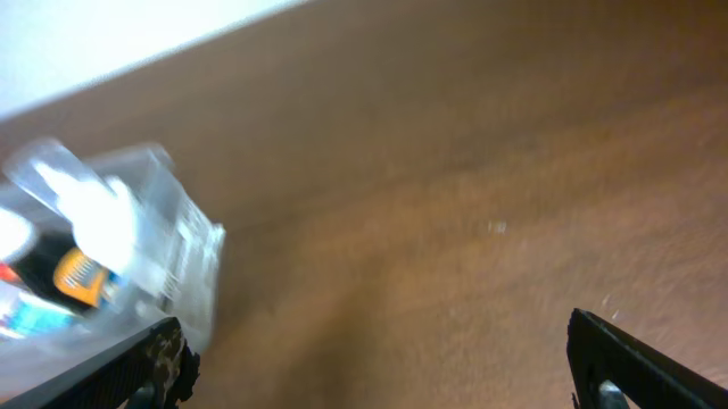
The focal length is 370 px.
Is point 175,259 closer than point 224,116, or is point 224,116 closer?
point 175,259

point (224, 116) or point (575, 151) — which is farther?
point (224, 116)

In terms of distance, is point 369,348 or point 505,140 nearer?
point 369,348

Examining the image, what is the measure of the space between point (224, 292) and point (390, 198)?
0.155m

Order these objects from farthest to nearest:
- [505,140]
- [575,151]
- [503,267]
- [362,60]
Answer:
[362,60] > [505,140] > [575,151] > [503,267]

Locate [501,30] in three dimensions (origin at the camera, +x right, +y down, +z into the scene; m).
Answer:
(0.155, -0.192, 0.406)

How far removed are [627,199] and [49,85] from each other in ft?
2.533

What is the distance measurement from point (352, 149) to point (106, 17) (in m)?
0.453

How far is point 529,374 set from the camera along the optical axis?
213mm

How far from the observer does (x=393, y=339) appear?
24.3cm

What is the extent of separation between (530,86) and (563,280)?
0.194 metres

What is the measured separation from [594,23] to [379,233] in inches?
12.55

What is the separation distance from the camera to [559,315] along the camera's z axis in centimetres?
22.7

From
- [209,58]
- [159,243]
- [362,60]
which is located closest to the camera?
[159,243]

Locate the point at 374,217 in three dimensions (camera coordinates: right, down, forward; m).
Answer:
(0.011, 0.012, 0.302)

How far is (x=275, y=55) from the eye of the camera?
19.33 inches

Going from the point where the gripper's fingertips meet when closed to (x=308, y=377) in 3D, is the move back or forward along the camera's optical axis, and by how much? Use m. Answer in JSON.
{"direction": "forward", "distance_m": 0.147}

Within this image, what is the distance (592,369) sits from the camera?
7.7cm

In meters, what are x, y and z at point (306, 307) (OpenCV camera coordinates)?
(-0.040, 0.077, 0.271)

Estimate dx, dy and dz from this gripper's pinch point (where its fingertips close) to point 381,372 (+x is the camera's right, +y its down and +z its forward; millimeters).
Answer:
(13, 73, 139)

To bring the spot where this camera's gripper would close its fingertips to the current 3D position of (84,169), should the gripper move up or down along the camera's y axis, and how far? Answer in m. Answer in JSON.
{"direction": "up", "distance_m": 0.055}

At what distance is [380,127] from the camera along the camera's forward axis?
0.362 m

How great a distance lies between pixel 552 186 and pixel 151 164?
0.293 meters

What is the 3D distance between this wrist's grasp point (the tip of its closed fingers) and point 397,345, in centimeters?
15.9

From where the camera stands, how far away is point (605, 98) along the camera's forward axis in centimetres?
31.6

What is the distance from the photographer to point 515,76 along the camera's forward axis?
14.09 inches

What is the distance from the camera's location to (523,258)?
25.3 centimetres
